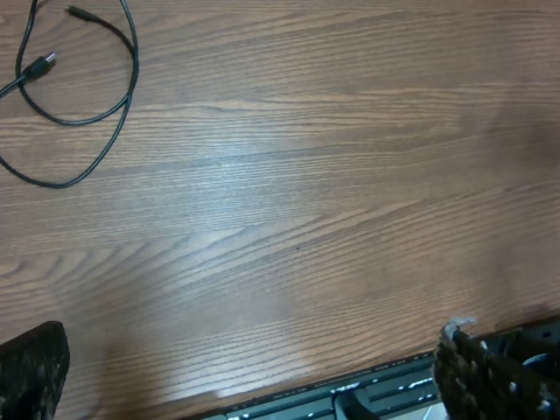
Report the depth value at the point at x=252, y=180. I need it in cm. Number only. 48.0
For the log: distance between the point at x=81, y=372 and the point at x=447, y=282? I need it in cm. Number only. 48.2
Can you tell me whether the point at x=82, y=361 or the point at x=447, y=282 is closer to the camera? point at x=82, y=361
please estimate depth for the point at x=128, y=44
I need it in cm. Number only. 45.0
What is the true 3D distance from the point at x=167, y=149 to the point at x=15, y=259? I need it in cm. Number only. 20.6
